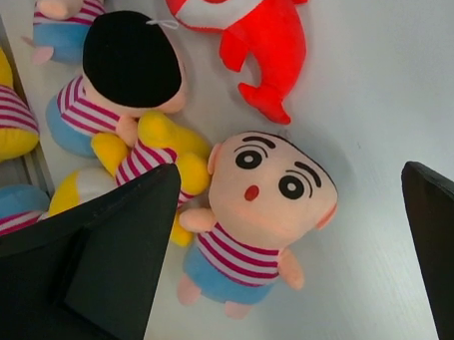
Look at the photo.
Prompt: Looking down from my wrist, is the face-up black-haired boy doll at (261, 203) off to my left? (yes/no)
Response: yes

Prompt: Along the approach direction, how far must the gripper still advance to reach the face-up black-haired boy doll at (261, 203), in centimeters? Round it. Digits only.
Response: 8

